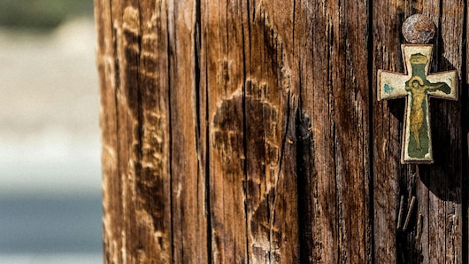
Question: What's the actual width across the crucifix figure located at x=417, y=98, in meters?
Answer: 0.027 meters.

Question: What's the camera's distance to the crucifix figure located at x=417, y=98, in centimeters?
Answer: 35.2 centimeters.

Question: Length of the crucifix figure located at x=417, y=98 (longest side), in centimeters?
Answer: 4.0 centimeters.

